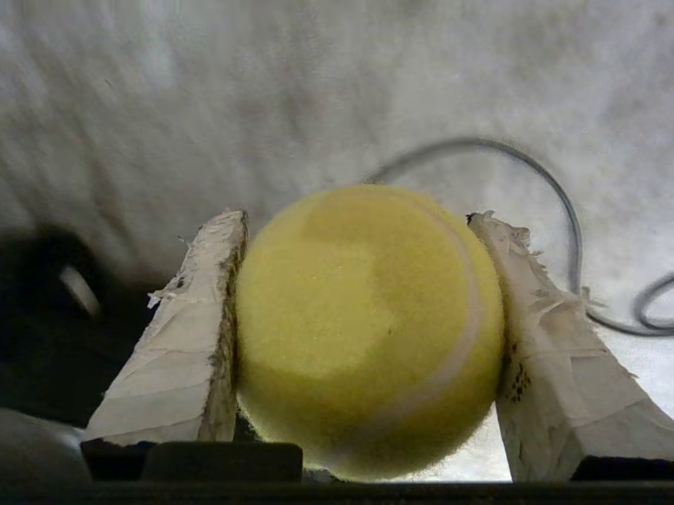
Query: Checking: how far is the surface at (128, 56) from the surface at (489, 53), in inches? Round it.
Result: 12 inches.
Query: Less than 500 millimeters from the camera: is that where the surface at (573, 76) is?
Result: Yes.
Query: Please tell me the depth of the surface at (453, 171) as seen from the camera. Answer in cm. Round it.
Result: 44 centimeters.
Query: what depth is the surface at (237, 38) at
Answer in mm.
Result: 367 millimeters.
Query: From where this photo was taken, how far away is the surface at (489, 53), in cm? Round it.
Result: 38 centimeters.
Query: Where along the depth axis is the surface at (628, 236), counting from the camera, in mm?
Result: 490 millimeters.
